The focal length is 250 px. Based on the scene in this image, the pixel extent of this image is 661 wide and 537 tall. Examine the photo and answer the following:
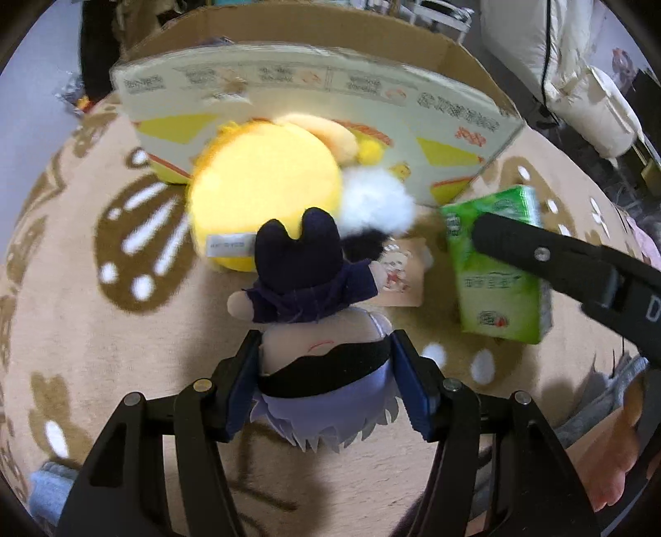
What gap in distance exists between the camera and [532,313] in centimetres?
8.6

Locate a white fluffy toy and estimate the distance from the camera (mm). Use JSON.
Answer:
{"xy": [376, 203], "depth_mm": 136}

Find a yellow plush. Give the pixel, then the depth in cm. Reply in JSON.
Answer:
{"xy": [264, 186], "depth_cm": 11.4}

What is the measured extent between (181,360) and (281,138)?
0.459 feet

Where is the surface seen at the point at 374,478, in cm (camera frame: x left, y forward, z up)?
(-3.1, 12.3, -13.7)

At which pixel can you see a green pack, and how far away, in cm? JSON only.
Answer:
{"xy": [495, 284], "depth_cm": 9.9}

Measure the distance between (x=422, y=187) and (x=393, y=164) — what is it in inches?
1.47

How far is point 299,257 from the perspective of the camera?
102 mm

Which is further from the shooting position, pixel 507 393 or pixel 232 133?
pixel 507 393

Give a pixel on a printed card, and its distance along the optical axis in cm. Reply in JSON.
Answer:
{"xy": [403, 276], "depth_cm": 17.0}

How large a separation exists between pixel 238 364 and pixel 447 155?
0.546 ft

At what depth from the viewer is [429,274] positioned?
17.7cm

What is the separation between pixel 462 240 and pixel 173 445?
0.205 metres

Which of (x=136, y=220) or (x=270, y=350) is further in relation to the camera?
(x=136, y=220)

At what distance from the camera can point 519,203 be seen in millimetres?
83

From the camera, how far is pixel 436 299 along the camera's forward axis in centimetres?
17.2

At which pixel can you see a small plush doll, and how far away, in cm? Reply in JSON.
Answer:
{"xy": [310, 284], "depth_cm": 9.9}

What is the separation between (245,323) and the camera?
148 mm

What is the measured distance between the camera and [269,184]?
114mm

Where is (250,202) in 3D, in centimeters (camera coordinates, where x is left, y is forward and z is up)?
(3.6, 11.6, 3.2)

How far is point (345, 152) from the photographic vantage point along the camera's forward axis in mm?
129

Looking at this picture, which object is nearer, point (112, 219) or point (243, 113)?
point (243, 113)
